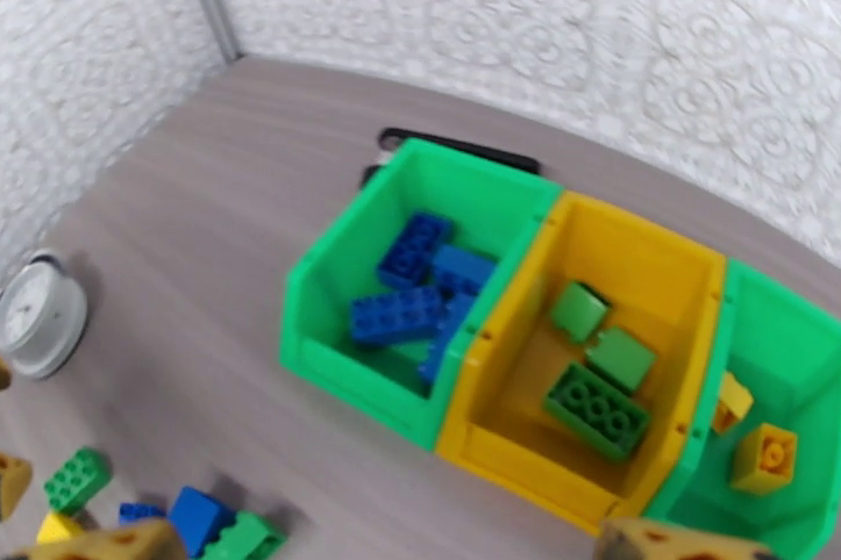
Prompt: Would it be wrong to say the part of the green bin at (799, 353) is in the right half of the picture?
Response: no

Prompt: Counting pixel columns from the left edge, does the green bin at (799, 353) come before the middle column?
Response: no

